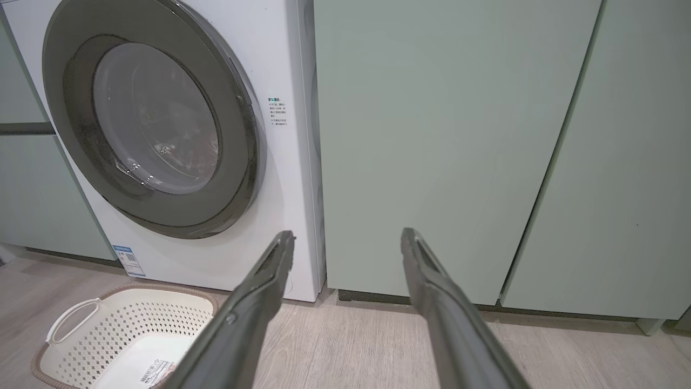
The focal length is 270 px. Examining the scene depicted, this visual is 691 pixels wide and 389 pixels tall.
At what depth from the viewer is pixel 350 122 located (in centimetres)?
46.8

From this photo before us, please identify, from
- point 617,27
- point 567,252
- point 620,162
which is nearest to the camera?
point 617,27

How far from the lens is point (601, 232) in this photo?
0.497m

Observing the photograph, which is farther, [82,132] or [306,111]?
[82,132]

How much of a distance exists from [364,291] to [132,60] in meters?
0.703

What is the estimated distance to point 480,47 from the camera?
39.2 cm

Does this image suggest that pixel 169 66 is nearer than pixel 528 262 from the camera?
Yes

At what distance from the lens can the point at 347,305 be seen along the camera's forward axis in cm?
72.3

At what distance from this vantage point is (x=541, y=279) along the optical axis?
1.857ft

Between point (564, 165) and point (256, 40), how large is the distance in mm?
571

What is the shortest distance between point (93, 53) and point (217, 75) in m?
0.271

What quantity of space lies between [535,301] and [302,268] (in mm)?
551

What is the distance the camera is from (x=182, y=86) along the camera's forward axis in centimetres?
49.7

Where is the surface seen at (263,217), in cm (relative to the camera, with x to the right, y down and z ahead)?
(-18.4, 4.8, 59.0)

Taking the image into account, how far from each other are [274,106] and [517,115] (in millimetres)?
416

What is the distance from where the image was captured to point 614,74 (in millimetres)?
382

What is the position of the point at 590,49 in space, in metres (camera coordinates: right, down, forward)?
(0.373, -0.224, 0.377)

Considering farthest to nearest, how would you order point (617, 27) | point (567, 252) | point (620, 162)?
1. point (567, 252)
2. point (620, 162)
3. point (617, 27)

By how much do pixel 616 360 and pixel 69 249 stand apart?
5.019 ft

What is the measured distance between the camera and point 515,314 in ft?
2.278

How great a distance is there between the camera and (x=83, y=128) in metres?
0.544

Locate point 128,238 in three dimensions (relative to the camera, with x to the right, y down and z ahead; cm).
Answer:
(-59.6, 11.6, 70.5)
